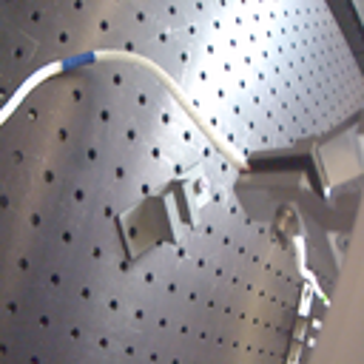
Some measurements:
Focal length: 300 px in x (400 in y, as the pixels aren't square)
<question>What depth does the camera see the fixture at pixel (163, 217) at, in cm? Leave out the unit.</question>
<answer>22.7</answer>
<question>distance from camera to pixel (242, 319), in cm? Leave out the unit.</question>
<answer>31.3</answer>
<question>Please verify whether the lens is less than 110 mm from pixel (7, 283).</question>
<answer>No</answer>
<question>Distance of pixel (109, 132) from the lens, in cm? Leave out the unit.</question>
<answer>22.3</answer>
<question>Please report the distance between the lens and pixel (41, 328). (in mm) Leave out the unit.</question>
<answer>189</answer>
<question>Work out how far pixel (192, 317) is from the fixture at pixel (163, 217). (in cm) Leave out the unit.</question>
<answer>8.9</answer>
